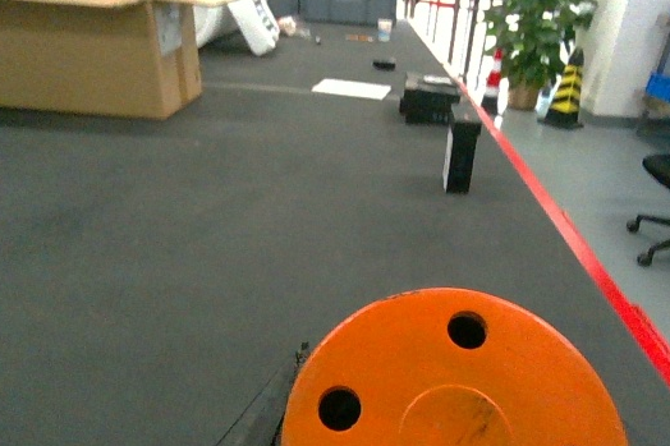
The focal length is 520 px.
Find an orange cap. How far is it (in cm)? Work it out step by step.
Location: (454, 432)
Endpoints: (283, 419), (620, 419)
Apparent span = 620 − 283 = 337 px
Real span ≈ 4.5 cm
Distance = focal length × real span ÷ apparent span = 520 × 4.5 ÷ 337 = 6.9 cm
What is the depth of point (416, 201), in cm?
87.1
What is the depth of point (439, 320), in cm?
7.1
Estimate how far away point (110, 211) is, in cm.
76.3
